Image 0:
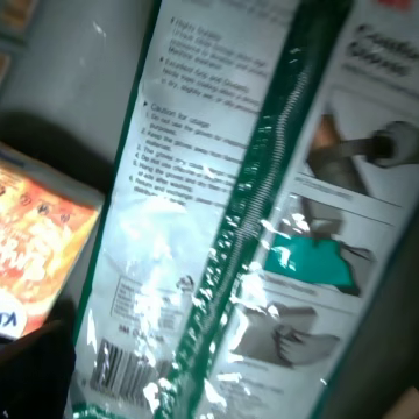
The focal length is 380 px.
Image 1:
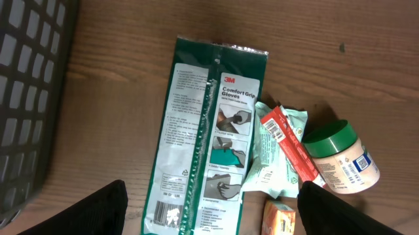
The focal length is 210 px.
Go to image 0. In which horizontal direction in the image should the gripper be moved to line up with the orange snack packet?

Left.

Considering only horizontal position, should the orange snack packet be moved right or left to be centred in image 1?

Left.

